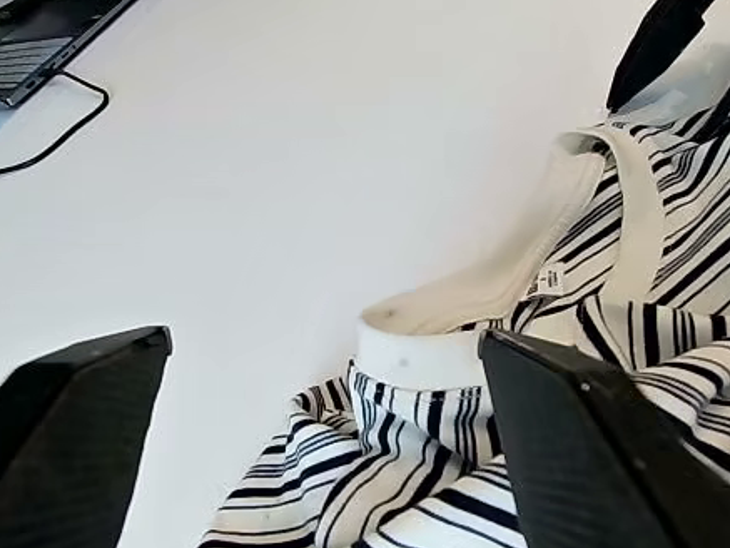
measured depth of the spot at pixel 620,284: 0.209 m.
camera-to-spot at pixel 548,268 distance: 0.223 m.
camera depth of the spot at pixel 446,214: 0.260 m.
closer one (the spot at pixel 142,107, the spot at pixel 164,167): The spot at pixel 164,167.
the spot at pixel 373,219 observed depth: 0.272 m.
